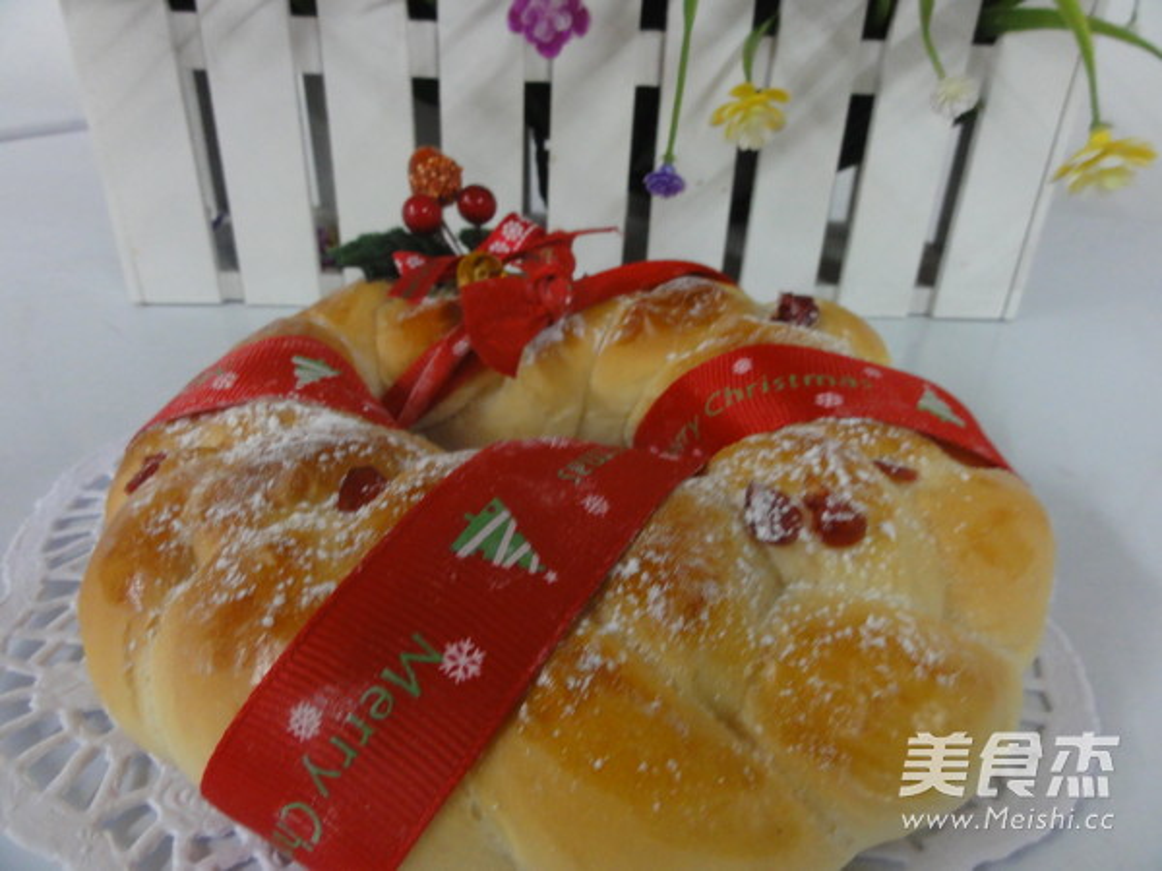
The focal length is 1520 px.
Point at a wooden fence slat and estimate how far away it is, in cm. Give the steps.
Position in the image: (1008, 177)
Endpoints: (969, 316), (1046, 33)
Apparent size = √((1046 - 969)² + (316 - 33)²) = 293 px
Physical size ≈ 9.3 cm
Distance from the camera = focal length · physical size / apparent size = 1520 · 9.3 / 293 = 48.2 cm
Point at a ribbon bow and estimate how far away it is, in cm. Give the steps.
Position in the image: (512, 304)
Endpoints: (384, 401), (713, 270)
Apparent size = √((713 - 384)² + (401 - 270)²) = 354 px
Physical size ≈ 8.8 cm
Distance from the camera = focal length · physical size / apparent size = 1520 · 8.8 / 354 = 37.8 cm
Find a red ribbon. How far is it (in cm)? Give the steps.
Position in the image: (800, 399)
Endpoints: (657, 399), (975, 419)
Apparent size = √((975 - 657)² + (419 - 399)²) = 319 px
Physical size ≈ 7.3 cm
Distance from the camera = focal length · physical size / apparent size = 1520 · 7.3 / 319 = 34.8 cm
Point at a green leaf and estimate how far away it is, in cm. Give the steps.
Position in the image: (382, 252)
Endpoints: (332, 258), (442, 242)
Apparent size = √((442 - 332)² + (258 - 242)²) = 111 px
Physical size ≈ 2.9 cm
Distance from the camera = focal length · physical size / apparent size = 1520 · 2.9 / 111 = 39.7 cm
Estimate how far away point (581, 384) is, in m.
0.384
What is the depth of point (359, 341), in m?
0.386
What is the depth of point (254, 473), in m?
0.316
